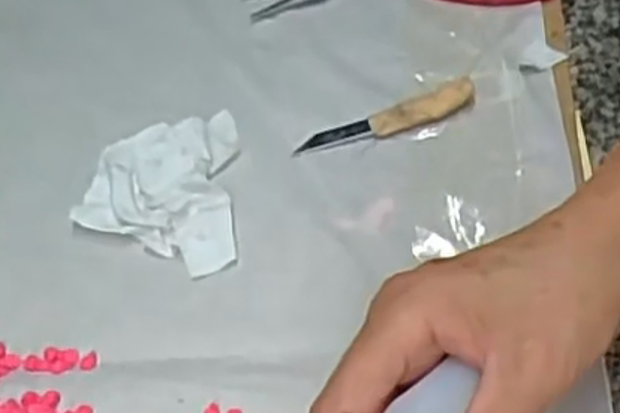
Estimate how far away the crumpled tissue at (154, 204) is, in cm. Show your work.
Opposite edges: (69, 214), (233, 214)
Real size across the view ≈ 7.0 cm
Size in the image = 233 - 69 = 164 px
Focal length ≈ 900 px
Depth = focal length · real size / size in the image = 900 · 7.0 / 164 = 38.4 cm
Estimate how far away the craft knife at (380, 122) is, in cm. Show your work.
Opposite edges: (297, 155), (474, 86)
Real size across the view ≈ 8.4 cm
Size in the image = √((474 - 297)² + (155 - 86)²) = 190 px
Depth = focal length · real size / size in the image = 900 · 8.4 / 190 = 39.8 cm
